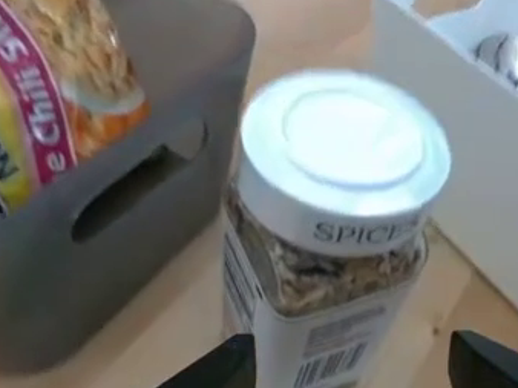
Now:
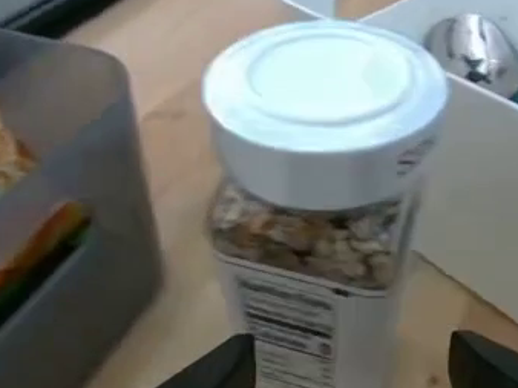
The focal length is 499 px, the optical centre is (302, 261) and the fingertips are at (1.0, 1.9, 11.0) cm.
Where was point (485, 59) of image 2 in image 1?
out of view
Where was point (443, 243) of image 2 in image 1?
[461, 223]
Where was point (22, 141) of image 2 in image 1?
[130, 60]
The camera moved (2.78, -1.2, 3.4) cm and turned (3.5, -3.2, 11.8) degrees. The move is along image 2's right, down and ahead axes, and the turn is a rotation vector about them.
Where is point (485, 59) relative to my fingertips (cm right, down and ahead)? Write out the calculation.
Match in image 1: out of view, so can't triangulate
Depth by eye ≈ 23.6 cm
Right of the camera ≈ 8.7 cm
Down from the camera ≈ -9.7 cm
Offset = (right, down, depth) − fingertips = (8.7, -9.7, 23.6) − (1.0, 1.9, 11.0) = (7.7, -11.6, 12.6) cm
Between the fingers? no
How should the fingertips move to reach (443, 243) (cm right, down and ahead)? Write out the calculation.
Match in image 1: (461, 223)
Lens distortion: small
With the camera's turn undone = (461, 223) rotated by (-3.5, 3.2, -11.8) degrees = (483, 218)
Parallax in x = 483 − 443 = 40 px
Pixels from centre = 483 − 302 = 181 px
Depth = (focal length × move right − pixels from centre × move ahead) / parallax = (499 × 2.78 − 181 × 3.4) / 40 = (1387.22 − 615.4) / 40 = 771.82 / 40 = 19.3 cm
Right of the camera = (x − centre x) × depth / focal length = (443 − 302) × 19.3 / 499 = 5.5 cm
Down from the camera = (y − centre y) × depth / focal length = (243 − 261) × 19.3 / 499 = -0.7 cm
Offset = (right, down, depth) − fingertips = (5.5, -0.7, 19.3) − (1.0, 1.9, 11.0) = (4.5, -2.6, 8.3) cm
Between the fingers? no
